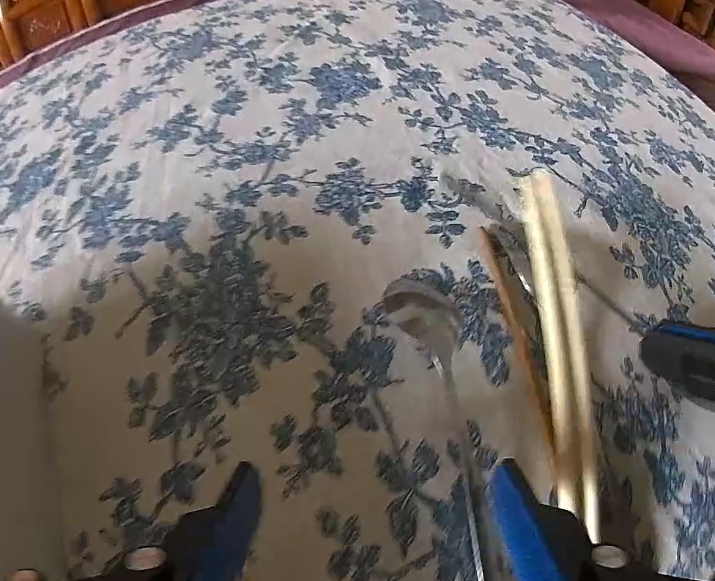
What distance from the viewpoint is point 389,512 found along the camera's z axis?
5.30 inches

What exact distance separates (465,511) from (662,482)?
0.083 metres

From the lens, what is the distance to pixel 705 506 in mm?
125

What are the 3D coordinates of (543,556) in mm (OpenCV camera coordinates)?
(37, 52, 73)

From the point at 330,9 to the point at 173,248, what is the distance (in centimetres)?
32.6

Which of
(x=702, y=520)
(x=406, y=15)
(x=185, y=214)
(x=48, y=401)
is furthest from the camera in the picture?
(x=406, y=15)

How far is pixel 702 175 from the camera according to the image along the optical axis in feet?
0.816

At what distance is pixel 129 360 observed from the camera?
17.0 centimetres

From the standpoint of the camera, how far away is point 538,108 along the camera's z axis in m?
0.277

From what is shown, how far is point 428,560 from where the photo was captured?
0.125 m

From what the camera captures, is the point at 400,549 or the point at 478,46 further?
the point at 478,46

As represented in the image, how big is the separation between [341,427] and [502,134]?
0.655 feet

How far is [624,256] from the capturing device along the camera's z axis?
199mm

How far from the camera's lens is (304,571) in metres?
0.123

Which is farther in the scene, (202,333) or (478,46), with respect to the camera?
(478,46)

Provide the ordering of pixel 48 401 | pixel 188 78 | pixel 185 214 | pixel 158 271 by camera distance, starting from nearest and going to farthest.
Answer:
1. pixel 48 401
2. pixel 158 271
3. pixel 185 214
4. pixel 188 78

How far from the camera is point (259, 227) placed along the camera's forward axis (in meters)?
0.209

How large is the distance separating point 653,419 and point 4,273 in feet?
1.105

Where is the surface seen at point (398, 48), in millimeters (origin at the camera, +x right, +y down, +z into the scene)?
(30, -197, 327)

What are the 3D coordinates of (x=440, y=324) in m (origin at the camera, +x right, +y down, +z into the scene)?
(0.033, 0.013, 0.176)

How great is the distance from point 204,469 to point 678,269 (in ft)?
0.796

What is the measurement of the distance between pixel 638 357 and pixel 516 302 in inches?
2.38

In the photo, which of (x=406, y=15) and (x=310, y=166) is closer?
(x=310, y=166)
